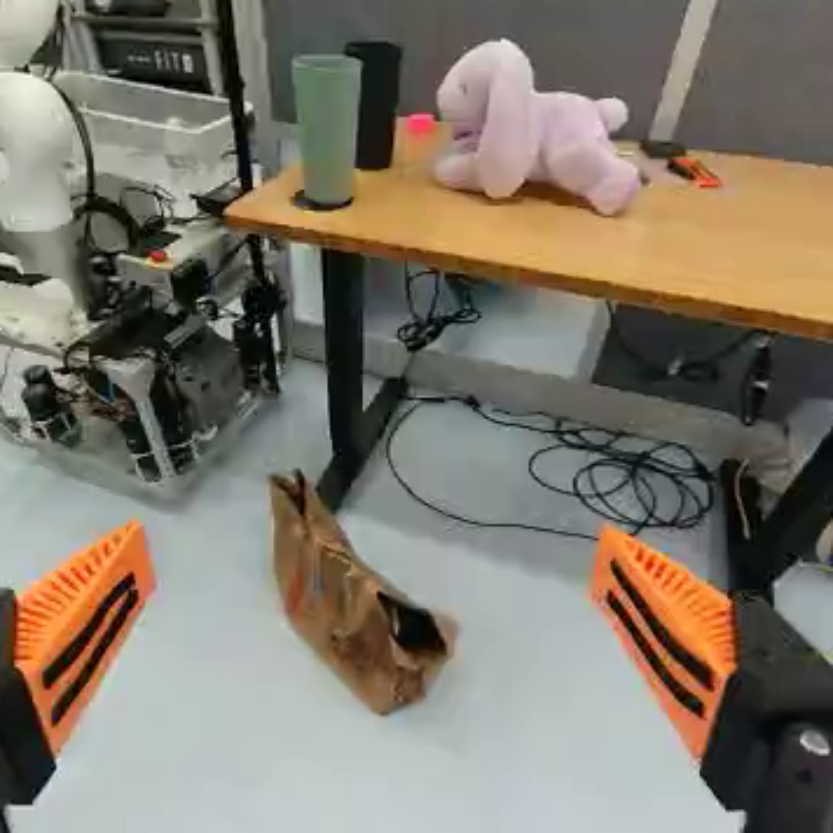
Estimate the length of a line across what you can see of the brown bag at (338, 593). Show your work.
Real size: about 36.2 cm
Endpoints: (269, 525), (429, 683)
Size in pixels = sqrt((429 - 269)^2 + (683 - 525)^2) = 225 px
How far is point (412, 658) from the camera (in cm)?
78.3
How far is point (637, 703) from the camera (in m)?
0.966
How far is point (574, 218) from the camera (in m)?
0.760
